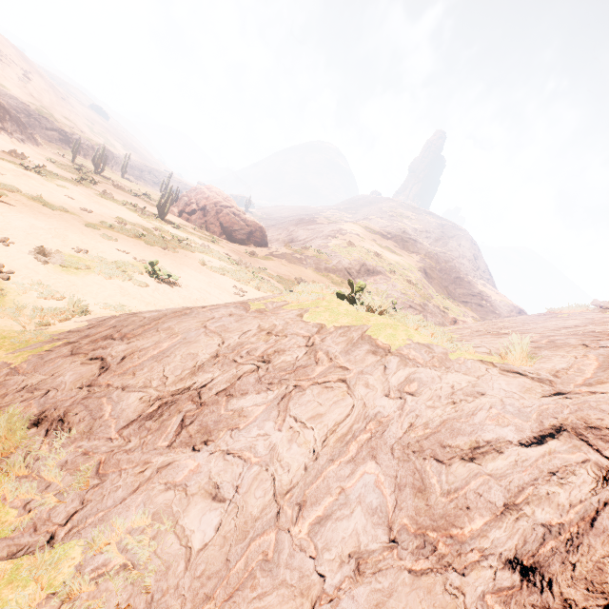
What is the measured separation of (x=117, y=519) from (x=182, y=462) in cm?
56

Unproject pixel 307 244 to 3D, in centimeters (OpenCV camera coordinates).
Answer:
(49, -895, 4509)

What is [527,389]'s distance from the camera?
2889 millimetres

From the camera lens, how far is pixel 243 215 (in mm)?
34531

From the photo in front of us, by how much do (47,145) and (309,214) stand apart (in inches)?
1900

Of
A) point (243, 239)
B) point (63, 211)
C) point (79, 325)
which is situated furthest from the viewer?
point (243, 239)

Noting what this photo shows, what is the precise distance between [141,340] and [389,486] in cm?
327

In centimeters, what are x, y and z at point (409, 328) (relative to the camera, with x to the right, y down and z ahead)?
(129, 30, 373)

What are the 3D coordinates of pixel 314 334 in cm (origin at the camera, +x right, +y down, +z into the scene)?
(12, 36, 370)

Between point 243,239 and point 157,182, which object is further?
point 157,182

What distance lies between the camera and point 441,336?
3781 millimetres

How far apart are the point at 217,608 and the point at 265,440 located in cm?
110

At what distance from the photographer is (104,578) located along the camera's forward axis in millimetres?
2174

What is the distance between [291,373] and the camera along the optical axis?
3.24 meters

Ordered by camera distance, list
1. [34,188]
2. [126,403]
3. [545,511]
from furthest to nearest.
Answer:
[34,188], [126,403], [545,511]

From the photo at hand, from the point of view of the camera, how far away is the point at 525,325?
21.1 feet

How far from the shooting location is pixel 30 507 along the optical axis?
2.58m

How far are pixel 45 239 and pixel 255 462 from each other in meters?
11.1

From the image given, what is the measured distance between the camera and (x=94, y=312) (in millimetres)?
6527

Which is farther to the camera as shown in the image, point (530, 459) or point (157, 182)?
point (157, 182)

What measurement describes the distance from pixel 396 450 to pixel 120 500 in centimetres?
236

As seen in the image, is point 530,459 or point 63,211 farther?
point 63,211

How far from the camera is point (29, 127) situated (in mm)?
50062
